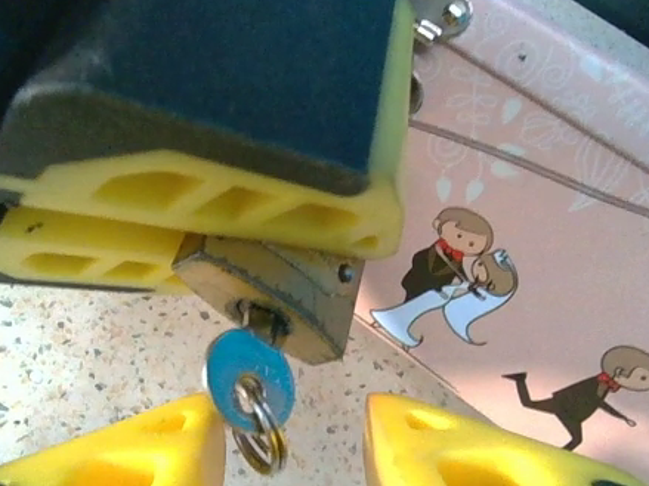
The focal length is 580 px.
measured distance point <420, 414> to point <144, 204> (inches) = 2
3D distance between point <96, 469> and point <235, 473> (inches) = 5
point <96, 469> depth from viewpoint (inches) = 3
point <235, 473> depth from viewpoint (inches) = 8
